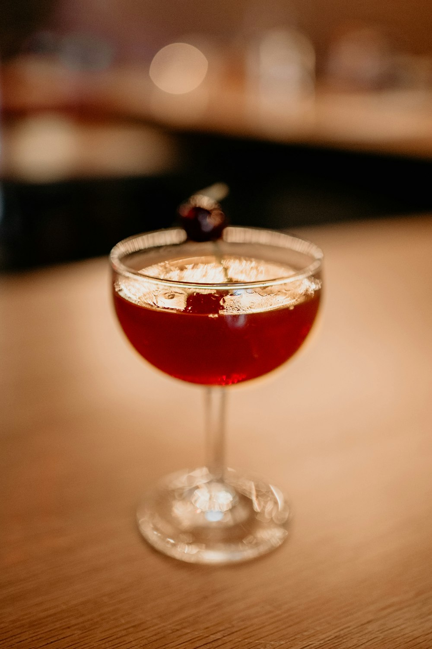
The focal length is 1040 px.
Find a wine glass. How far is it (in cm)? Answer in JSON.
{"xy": [216, 351], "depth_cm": 43.9}
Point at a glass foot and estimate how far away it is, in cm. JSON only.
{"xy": [214, 517], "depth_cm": 46.8}
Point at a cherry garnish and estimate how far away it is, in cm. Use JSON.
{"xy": [202, 219], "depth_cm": 45.2}
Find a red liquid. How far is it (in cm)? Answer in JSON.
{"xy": [215, 338], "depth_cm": 43.5}
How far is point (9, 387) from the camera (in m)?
0.554
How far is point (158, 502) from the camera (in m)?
0.468
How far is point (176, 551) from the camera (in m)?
0.434
